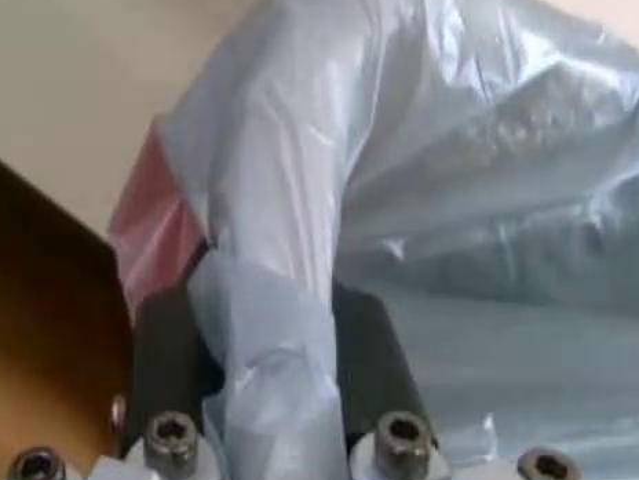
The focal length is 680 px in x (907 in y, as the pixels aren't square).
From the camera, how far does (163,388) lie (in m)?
0.105

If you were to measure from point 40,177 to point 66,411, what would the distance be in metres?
0.267

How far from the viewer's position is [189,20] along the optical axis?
0.889ft

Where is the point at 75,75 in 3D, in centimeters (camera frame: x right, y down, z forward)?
(-10.5, -5.4, 27.8)

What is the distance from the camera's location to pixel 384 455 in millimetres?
92

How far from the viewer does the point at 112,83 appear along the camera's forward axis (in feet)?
0.927

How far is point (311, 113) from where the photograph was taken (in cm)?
11.3

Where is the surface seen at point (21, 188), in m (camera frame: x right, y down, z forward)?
(-0.277, -0.037, 0.589)

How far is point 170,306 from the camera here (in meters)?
0.120

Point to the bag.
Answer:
[278,349]

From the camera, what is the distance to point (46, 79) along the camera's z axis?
277 mm

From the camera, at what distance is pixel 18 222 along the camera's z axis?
569 millimetres
